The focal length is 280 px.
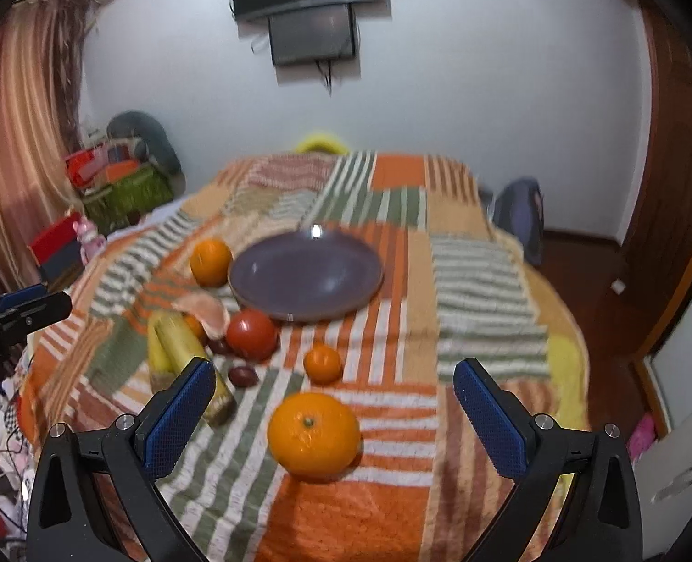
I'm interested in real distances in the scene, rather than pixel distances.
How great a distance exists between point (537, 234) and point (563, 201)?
45.8cm

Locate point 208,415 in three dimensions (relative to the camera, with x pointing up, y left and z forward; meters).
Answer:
(-0.109, 0.110, 0.191)

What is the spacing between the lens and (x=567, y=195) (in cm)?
125.7

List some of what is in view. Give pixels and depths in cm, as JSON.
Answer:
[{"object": "plate", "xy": [307, 277], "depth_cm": 35.4}, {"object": "tablecloth", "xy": [388, 507], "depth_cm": 15.1}, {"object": "glossy red tomato", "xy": [252, 335], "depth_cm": 24.9}, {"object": "large orange", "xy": [314, 433], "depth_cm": 16.4}, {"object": "small mandarin", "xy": [323, 365], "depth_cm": 24.0}]

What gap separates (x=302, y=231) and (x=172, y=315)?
0.776 feet

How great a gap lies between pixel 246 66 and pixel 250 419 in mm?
1531

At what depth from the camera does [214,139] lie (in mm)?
1321

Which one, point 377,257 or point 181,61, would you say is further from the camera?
point 181,61

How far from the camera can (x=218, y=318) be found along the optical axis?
27.7 centimetres

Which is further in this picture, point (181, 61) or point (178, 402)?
point (181, 61)

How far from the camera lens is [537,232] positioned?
45.53 inches

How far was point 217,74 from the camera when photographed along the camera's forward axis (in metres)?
1.08

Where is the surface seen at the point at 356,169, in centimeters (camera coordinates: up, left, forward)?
(25.9, -2.7, 62.6)

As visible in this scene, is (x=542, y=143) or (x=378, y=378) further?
(x=542, y=143)

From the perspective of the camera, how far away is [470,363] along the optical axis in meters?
0.10

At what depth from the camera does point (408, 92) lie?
1.10 m

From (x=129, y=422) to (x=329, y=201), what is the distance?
1.718 feet

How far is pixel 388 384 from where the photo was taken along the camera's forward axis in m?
0.24
